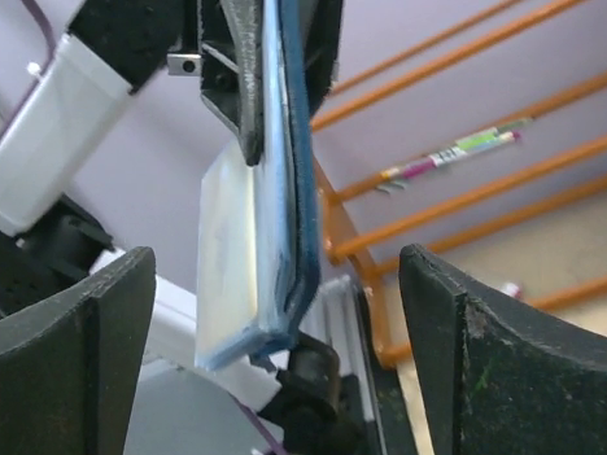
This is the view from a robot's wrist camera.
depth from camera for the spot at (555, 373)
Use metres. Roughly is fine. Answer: approx. 0.07 m
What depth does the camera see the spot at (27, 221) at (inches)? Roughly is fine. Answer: approx. 15 in
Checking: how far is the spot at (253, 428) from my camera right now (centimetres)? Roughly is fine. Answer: approx. 65 cm
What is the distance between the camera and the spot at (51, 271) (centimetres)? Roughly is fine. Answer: approx. 40 cm
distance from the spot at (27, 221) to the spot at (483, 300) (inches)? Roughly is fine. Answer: approx. 15 in
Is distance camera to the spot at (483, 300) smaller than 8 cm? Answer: no
